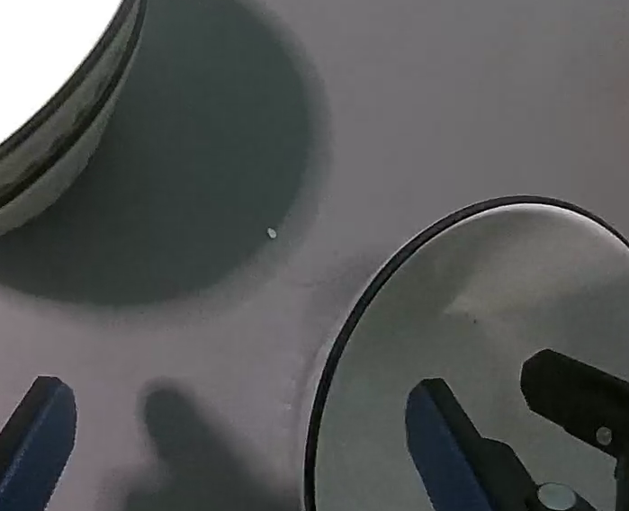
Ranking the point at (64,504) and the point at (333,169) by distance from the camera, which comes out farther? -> The point at (333,169) is further away.
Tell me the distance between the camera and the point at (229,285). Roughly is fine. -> Estimated at 157 mm.
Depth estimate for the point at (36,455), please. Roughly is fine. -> Its depth is about 85 mm.
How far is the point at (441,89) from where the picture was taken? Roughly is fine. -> Roughly 188 mm.
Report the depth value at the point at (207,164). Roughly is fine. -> About 160 mm from the camera.
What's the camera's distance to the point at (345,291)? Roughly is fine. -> Its depth is about 167 mm.
